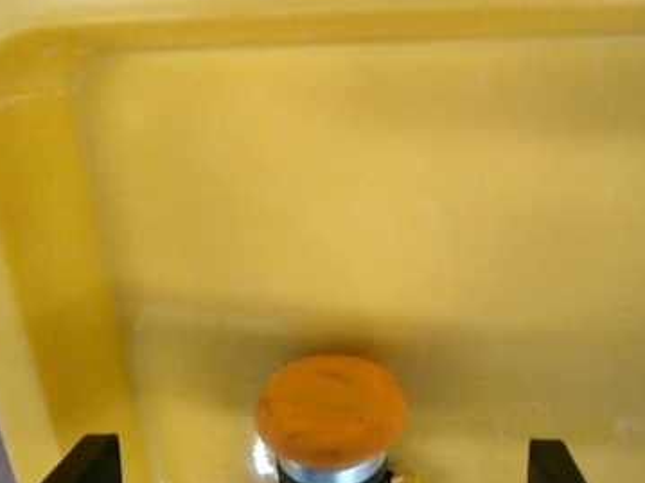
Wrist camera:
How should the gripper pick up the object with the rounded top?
Grip it gently from both sides.
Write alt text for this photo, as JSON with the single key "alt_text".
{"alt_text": "An object with a rounded orange top and a silver band in a yellow tray, with two dark gripper fingertips at the bottom edge."}
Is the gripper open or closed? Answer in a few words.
It is open.
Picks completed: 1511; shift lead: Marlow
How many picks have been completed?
1511 picks have been completed.
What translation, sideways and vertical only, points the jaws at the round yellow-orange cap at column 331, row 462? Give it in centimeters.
left 0.1 cm, down 0.4 cm
